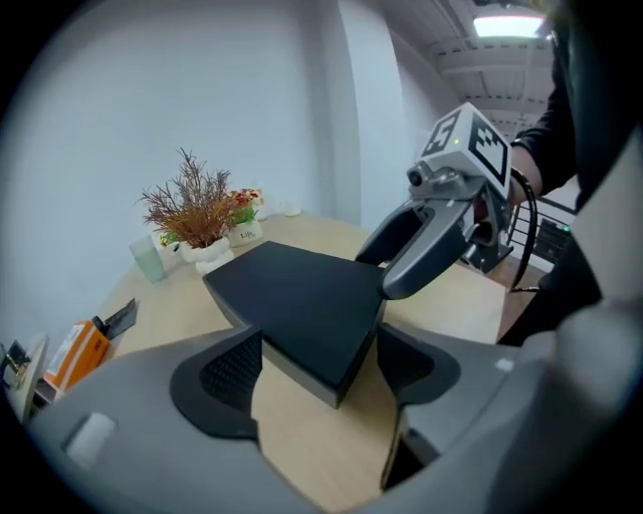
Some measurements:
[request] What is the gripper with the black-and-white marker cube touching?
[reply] A flat, dark box
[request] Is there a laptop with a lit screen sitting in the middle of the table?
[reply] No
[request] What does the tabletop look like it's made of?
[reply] Light wood or wood-look laminate
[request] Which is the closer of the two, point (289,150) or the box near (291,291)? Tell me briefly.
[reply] The box near (291,291), I think.
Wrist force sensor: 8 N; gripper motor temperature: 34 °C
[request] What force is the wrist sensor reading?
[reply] 8 N
